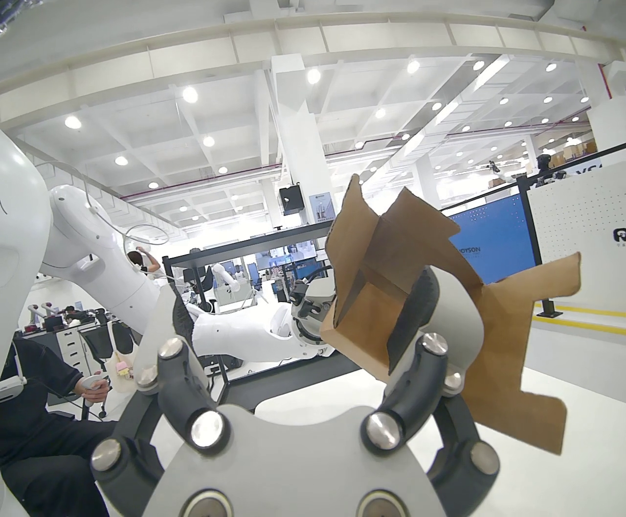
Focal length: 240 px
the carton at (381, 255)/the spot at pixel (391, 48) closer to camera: The carton at (381, 255).
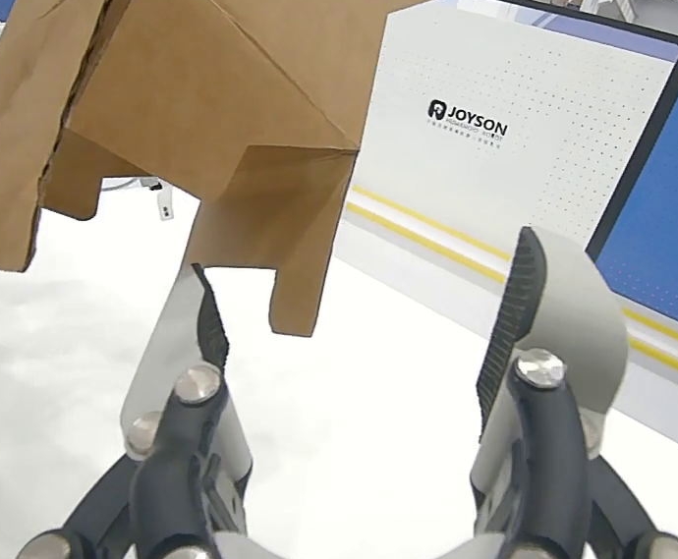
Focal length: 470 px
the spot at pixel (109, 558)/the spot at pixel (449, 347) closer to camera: The spot at pixel (109, 558).
